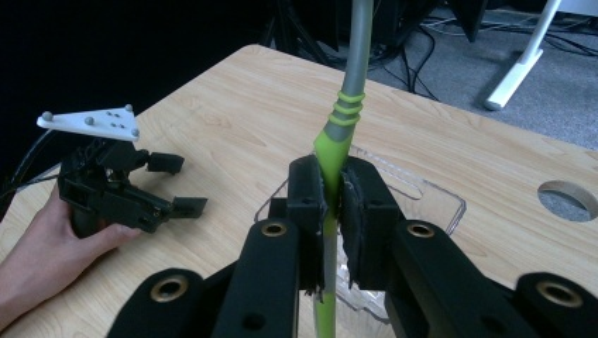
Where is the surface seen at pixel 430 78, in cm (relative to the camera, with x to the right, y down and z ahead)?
(64.1, -43.9, 147.9)

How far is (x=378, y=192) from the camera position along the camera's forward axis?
8.2cm

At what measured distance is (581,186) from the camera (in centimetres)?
31.1

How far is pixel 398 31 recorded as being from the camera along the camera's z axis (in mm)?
1596

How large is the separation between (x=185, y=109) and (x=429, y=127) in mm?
367

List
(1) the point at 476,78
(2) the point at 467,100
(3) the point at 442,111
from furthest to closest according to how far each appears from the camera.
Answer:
(1) the point at 476,78, (2) the point at 467,100, (3) the point at 442,111

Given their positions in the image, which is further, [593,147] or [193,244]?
[593,147]

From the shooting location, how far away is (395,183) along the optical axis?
22.2 cm

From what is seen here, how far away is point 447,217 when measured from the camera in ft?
0.661

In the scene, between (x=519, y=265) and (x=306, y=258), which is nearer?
(x=306, y=258)

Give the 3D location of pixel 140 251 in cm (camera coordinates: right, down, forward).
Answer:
(-17.1, 9.0, 32.9)

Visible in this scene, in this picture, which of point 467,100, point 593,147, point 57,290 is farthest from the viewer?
point 467,100

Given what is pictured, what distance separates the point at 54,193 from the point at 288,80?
0.350m

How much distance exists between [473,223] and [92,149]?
36.7 cm

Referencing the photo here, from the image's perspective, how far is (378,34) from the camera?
1.600 metres

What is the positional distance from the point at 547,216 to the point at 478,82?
1.340 meters

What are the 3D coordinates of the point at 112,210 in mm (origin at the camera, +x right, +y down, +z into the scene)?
(-171, 39, 279)

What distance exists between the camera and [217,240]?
32.7cm

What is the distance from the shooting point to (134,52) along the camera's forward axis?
94.8 cm

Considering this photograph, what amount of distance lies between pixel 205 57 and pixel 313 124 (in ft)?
3.165

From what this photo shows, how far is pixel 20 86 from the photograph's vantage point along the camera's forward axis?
72.7 cm

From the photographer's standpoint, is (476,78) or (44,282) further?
(476,78)

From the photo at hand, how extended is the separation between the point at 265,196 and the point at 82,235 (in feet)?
0.620
